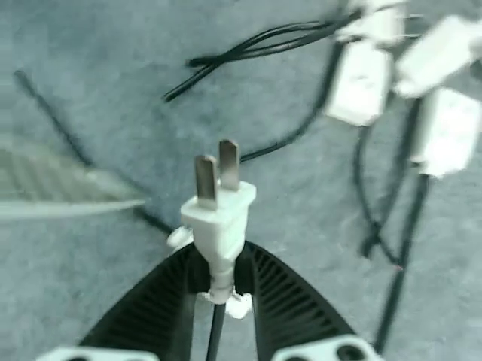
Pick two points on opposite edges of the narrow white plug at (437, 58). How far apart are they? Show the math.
Actual size ≈ 3.2 cm
Edges: (423, 36), (449, 75)
Size in the image = √((449 − 423)² + (75 − 36)²) = 47 px
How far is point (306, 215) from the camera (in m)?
0.20
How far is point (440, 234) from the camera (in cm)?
21.2
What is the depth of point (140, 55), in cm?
21.4
